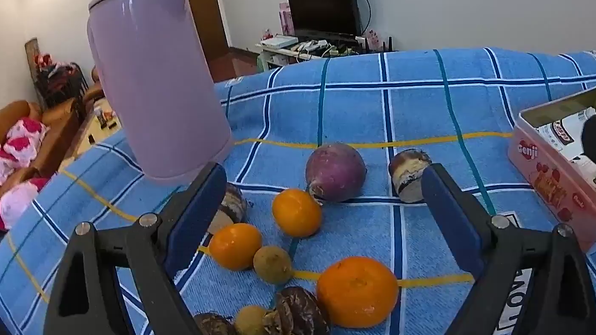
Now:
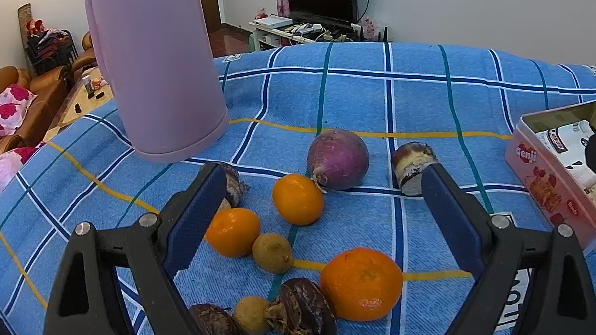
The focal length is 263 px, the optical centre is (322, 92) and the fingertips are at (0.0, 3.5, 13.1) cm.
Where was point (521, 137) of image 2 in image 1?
[521, 133]
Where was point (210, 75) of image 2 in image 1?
[211, 100]
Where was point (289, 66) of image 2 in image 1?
[287, 85]
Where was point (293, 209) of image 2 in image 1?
[291, 222]
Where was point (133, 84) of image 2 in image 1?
[138, 114]
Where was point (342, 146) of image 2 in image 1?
[336, 159]
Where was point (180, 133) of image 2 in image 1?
[186, 156]
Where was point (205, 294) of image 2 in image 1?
[211, 306]
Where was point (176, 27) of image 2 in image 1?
[176, 57]
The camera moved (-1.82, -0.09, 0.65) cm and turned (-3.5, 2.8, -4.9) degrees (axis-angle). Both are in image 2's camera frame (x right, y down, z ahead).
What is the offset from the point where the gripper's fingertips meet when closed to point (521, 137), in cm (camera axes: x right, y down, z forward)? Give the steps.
Same point in image 1: (521, 133)
Lens distortion: too large to triangulate
Estimated depth ≈ 19.4 cm
Right of the camera ≈ 19.0 cm
Down from the camera ≈ 4.2 cm
Offset = (right, down, depth) - fingertips = (19.0, 4.2, 19.4) - (0.0, 3.5, 13.1) = (19.0, 0.7, 6.3) cm
Between the fingers? no
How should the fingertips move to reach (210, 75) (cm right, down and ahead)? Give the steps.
Same point in image 1: (211, 100)
Lens distortion: small
Corrected for the turn = (211, 100) rotated by (3.5, -2.8, 4.9) degrees = (196, 74)
Disparity in x = 196 - 210 = -14 px
Pixels from centre = 196 - 322 = -126 px
Depth = (focal length × move right - pixels from centre × move ahead) / disparity = (263 × (-1.82) - (-126) × 0.65) / (-14) = (-478.66 - (-81.9)) / (-14) = -396.76 / (-14) = 28.3 cm
Right of the camera ≈ -12.9 cm
Down from the camera ≈ -2.0 cm
Offset = (right, down, depth) - fingertips = (-12.9, -2.0, 28.3) - (0.0, 3.5, 13.1) = (-12.9, -5.5, 15.2) cm
Between the fingers? no
